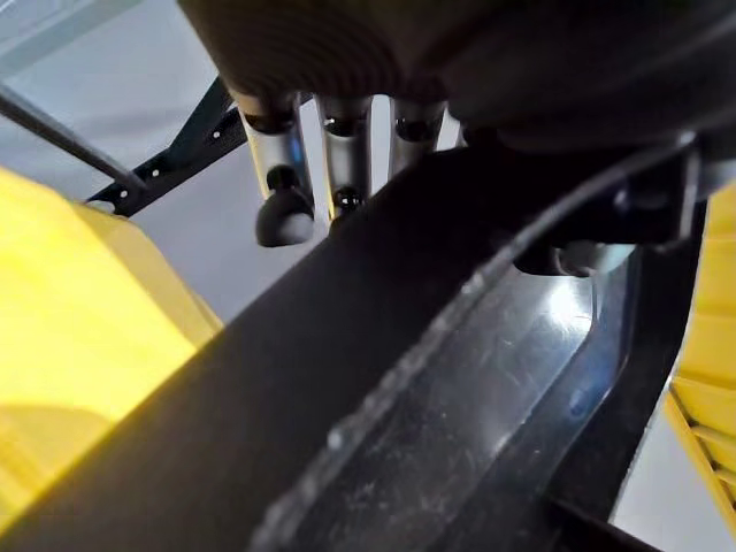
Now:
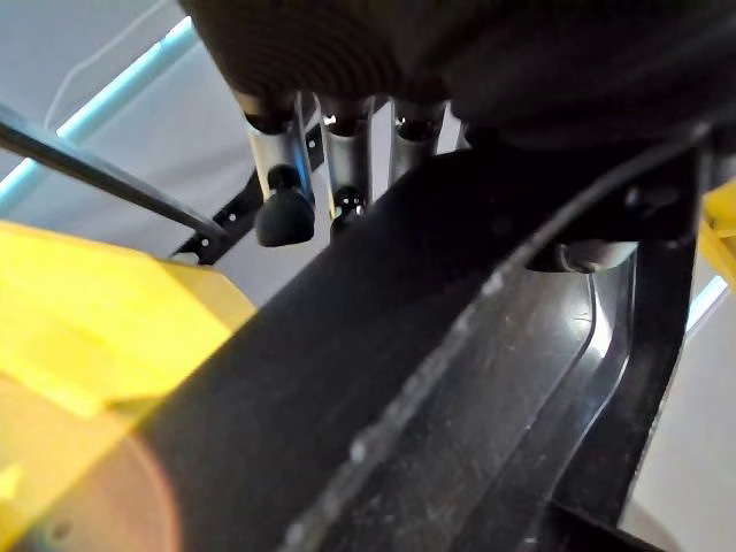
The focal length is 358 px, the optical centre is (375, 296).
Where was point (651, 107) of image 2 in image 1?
on the gripper
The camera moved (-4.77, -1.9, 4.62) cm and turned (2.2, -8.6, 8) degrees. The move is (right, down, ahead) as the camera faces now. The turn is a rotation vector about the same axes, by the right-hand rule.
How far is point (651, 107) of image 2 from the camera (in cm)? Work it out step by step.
Same point in image 1: it moves with the camera, so can't triangulate
Estimated depth ≈ 4.3 cm
